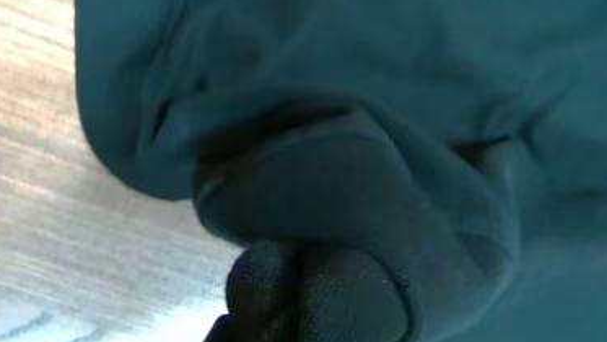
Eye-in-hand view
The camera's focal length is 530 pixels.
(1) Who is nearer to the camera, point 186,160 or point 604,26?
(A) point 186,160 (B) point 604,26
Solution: A
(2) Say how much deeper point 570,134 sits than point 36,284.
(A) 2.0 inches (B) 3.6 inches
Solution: A
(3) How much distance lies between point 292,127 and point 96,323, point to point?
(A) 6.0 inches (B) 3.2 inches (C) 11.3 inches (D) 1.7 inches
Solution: A
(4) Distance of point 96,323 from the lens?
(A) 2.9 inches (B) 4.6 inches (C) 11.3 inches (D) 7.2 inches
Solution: C
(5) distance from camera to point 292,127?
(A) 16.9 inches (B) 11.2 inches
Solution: B
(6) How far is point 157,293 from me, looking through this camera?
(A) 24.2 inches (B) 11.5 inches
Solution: B
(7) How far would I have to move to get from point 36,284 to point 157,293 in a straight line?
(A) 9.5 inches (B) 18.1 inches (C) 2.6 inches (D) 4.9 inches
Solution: C
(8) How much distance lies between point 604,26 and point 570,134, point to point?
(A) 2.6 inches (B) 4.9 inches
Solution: A
